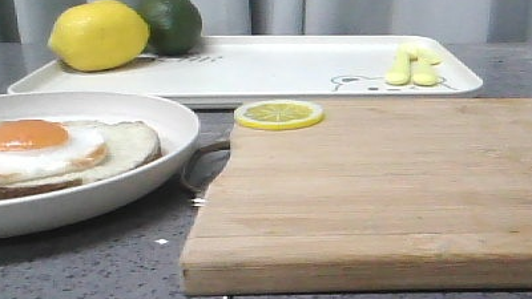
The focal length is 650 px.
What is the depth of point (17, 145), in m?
0.337
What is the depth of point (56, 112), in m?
0.442
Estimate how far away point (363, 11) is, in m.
0.820
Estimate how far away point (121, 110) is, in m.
0.436
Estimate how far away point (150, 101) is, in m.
0.424
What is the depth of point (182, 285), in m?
0.255
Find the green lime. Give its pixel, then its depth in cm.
(173, 17), 65.6 cm
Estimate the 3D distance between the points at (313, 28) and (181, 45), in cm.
17.9
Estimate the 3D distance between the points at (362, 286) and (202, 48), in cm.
54.0
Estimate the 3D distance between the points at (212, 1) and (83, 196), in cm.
53.5
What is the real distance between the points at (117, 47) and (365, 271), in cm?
44.9
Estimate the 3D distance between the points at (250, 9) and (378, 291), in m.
0.650
